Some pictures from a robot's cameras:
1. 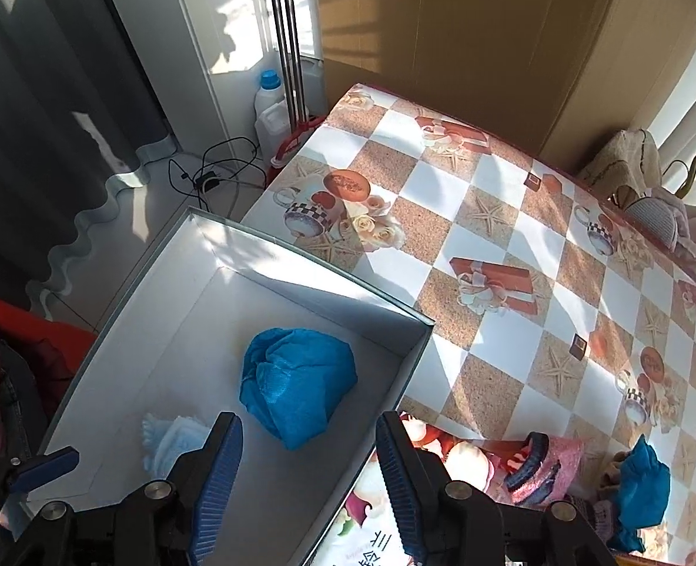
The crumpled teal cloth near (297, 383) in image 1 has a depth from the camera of 9.3 inches.
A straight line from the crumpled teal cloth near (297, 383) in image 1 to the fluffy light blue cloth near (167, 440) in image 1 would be 4.5 inches long.
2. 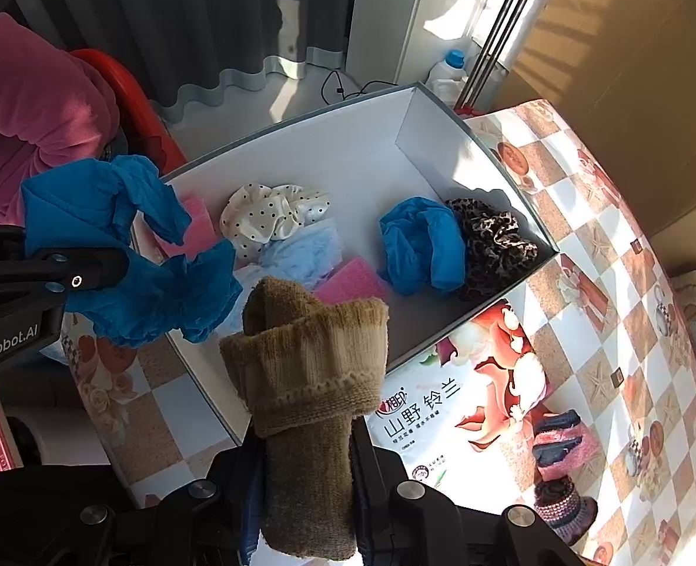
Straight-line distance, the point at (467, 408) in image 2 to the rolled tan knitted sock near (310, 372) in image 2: 7.8 inches.
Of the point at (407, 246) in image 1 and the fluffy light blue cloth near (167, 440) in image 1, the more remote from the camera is the point at (407, 246) in image 1.
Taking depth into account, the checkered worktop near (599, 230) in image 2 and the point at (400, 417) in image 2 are 15.5 inches apart.
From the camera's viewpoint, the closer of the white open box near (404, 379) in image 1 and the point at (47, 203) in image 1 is the white open box near (404, 379) in image 1.
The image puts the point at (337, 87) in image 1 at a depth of 35.0 inches.
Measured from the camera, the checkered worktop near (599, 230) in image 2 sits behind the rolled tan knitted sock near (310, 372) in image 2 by 12.9 inches.
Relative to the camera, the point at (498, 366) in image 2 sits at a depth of 10.0 inches.
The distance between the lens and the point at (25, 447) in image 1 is 13.6 inches.
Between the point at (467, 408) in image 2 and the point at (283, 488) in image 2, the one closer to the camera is the point at (283, 488) in image 2.
